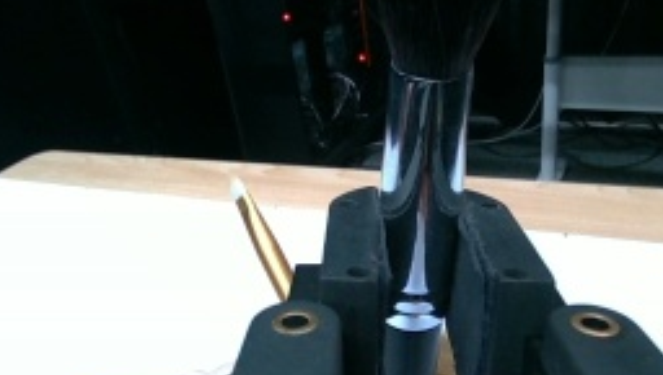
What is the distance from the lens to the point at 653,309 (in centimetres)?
25.5

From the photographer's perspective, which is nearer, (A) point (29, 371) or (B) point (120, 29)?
(A) point (29, 371)

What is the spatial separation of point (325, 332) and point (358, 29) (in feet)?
6.80

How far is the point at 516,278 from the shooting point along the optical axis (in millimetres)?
73

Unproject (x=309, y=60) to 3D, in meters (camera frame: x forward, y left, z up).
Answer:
(1.842, 0.068, 0.406)

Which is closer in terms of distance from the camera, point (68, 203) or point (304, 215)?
point (304, 215)

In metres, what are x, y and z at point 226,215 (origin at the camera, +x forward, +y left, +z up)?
(0.418, 0.076, -0.021)

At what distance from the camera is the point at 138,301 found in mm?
344

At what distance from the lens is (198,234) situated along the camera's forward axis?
1.322 feet

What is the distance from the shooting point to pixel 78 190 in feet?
1.66

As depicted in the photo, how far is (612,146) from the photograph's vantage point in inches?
74.73

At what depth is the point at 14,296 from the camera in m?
0.38

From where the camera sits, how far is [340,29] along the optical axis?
6.564ft

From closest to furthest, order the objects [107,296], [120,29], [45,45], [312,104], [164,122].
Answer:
[107,296], [45,45], [120,29], [164,122], [312,104]

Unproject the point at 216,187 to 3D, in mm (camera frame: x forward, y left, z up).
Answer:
(503, 101, -1)

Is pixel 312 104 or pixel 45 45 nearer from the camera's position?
pixel 45 45

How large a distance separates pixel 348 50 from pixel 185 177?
159.2cm

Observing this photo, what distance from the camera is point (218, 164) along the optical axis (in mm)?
552

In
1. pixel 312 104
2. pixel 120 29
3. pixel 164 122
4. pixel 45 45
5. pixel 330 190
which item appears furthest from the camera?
pixel 312 104

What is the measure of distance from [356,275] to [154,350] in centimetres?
25.4

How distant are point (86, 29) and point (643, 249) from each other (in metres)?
1.39

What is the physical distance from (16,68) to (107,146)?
27.8cm

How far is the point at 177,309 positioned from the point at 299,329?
0.919ft
